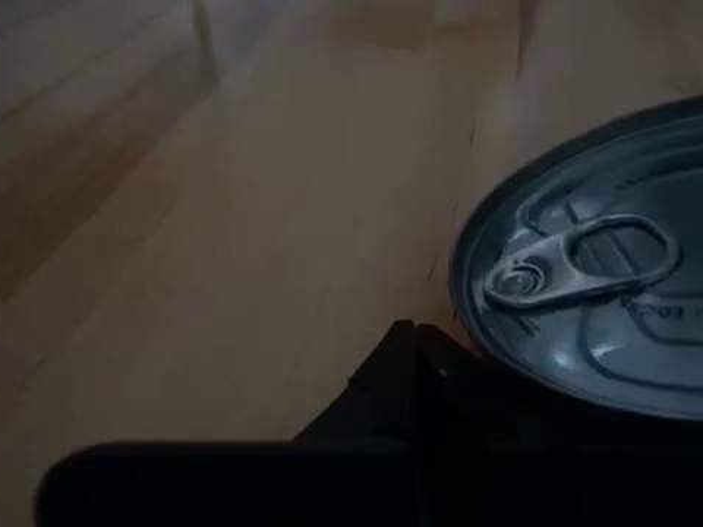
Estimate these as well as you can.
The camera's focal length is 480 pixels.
Assess if the spot at (261, 371) is at a larger distance from the camera than the spot at (344, 150). Answer yes or no. No.
i need the depth for the spot at (574, 309) I'd say 10.6 centimetres.
Distance between the spot at (574, 309) and the spot at (344, 150) please Best guess: 9.1 centimetres.
How do the spot at (637, 319) and the spot at (166, 177) compare, which is closer to the camera? The spot at (637, 319), I think.
Find the depth of the spot at (443, 293). Its depth is about 12.3 centimetres.
camera to the spot at (385, 413) distance pls About 6.5 centimetres from the camera.
I'd like to know the distance between the spot at (166, 177) and the spot at (443, 293). Somewhere around 8.9 centimetres.
